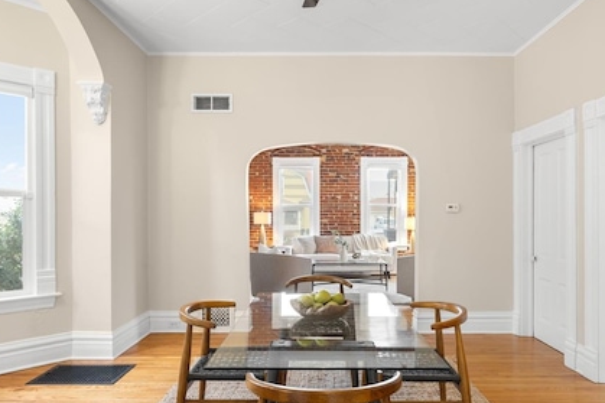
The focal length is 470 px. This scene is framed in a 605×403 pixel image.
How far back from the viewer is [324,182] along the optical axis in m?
9.74

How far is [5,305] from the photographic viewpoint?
3.77 meters

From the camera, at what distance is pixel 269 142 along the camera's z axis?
16.3ft

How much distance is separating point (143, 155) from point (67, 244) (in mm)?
1227

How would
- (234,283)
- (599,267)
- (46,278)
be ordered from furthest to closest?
(234,283) > (46,278) > (599,267)

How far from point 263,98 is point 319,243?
4.64 metres

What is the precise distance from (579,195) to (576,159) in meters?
0.29

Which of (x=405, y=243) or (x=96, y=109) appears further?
(x=405, y=243)

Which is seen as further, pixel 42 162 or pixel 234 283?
pixel 234 283

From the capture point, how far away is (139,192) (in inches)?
188

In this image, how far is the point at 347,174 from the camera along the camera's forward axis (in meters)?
9.73

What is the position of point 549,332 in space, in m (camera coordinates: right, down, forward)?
(2.35, 1.25, 4.28)

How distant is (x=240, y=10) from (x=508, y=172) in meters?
3.06

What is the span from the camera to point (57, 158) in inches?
160

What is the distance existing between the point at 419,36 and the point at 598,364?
3179mm

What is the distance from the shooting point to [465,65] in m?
4.84

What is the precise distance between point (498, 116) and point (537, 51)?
2.39 ft

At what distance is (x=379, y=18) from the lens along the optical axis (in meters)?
4.06

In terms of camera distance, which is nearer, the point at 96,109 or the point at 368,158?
the point at 96,109

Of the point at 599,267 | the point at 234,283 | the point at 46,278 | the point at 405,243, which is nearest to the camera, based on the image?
the point at 599,267

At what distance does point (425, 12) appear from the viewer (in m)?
3.94

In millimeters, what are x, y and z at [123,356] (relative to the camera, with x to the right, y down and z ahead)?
(-1571, 1366, 4145)

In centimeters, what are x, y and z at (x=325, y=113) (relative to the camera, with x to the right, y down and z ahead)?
(25, -92, 495)
